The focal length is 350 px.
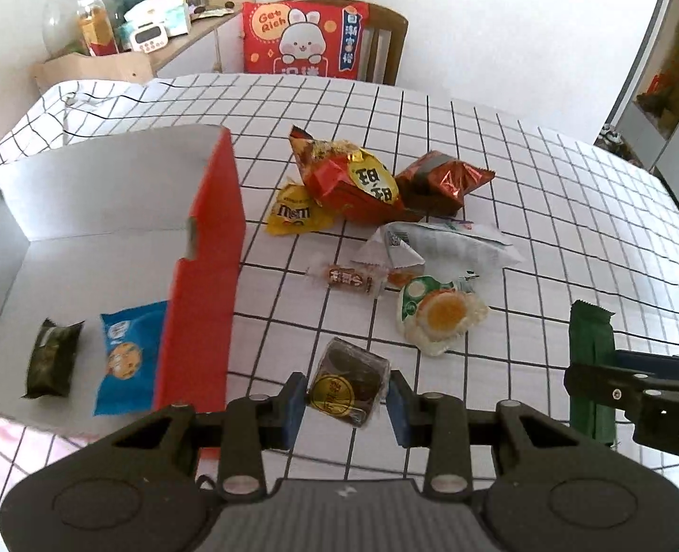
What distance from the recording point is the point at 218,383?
0.702 ft

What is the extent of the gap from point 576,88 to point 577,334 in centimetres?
123.0

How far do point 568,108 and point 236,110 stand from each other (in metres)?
1.165

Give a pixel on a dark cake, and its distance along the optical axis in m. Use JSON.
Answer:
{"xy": [348, 381], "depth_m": 0.142}

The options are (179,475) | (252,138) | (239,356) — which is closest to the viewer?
(179,475)

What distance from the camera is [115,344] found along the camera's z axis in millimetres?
203

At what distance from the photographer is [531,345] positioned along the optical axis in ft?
0.862

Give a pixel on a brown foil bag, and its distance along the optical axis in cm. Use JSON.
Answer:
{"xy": [444, 182], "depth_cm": 30.3}

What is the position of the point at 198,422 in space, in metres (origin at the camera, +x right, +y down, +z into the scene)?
(-0.039, 0.040, 0.086)

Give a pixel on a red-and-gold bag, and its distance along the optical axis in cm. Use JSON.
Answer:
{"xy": [349, 182], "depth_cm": 26.7}

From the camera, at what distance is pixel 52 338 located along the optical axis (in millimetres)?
207

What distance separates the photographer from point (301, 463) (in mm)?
207

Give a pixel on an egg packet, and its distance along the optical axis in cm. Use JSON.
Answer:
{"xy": [437, 314], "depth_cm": 24.3}

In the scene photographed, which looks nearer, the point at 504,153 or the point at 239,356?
the point at 239,356

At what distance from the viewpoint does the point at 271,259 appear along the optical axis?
0.298 metres

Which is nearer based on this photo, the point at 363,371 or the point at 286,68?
the point at 363,371

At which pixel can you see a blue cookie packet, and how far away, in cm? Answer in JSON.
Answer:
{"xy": [127, 357], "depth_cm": 19.7}

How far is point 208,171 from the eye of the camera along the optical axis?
203mm

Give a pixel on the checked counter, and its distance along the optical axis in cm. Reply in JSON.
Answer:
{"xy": [562, 179], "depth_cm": 40.5}

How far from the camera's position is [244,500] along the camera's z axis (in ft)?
0.174

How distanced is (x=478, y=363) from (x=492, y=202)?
0.193 metres

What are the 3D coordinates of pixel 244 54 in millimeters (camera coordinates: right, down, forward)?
(-279, -655, 869)

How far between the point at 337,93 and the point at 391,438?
46.2cm
